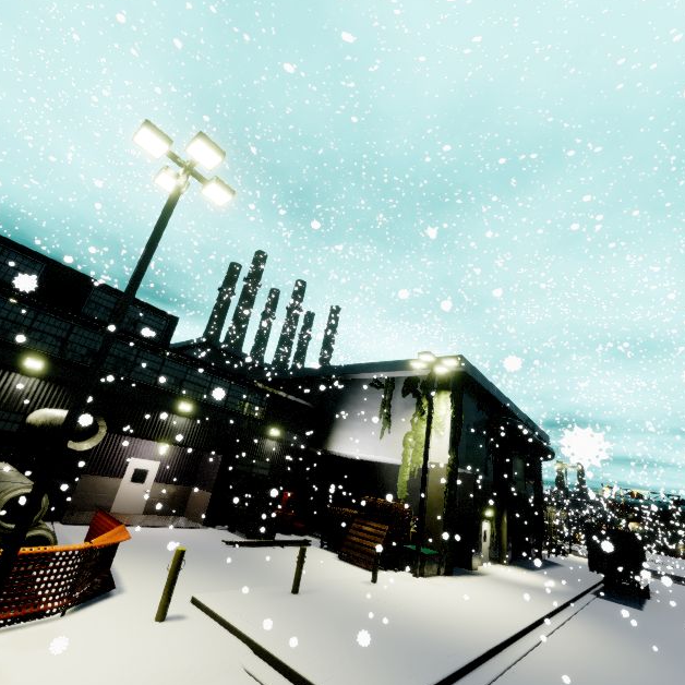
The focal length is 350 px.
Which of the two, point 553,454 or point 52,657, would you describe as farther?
point 553,454

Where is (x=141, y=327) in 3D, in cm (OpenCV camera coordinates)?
(-1107, -74, 1923)

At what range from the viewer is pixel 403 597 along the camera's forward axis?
1165 centimetres

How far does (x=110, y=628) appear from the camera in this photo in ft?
21.7

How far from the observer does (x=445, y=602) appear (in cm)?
1196

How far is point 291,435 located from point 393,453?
657 cm

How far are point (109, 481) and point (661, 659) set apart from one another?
2216cm

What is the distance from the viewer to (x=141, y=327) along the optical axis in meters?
19.2

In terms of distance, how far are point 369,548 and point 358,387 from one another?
1008 centimetres

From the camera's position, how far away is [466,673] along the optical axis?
299 inches

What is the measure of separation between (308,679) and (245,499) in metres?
14.7

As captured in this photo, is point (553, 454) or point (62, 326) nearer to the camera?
point (62, 326)

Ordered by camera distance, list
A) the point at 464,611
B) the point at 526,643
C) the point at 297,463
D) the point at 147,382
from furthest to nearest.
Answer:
1. the point at 297,463
2. the point at 147,382
3. the point at 464,611
4. the point at 526,643

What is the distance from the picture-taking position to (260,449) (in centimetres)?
2053

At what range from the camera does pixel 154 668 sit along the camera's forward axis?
18.7ft

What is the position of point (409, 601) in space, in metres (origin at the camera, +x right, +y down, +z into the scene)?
(2.19, 8.45, 11.32)

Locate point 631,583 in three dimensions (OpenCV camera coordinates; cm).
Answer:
(1635, 1370, 1974)

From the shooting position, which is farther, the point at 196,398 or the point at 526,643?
the point at 196,398

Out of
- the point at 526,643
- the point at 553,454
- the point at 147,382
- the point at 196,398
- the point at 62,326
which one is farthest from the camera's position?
the point at 553,454

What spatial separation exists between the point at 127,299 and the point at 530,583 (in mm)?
22910

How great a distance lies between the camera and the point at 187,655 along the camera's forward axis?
20.5 feet

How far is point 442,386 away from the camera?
19.5 metres

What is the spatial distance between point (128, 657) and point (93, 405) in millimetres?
11320
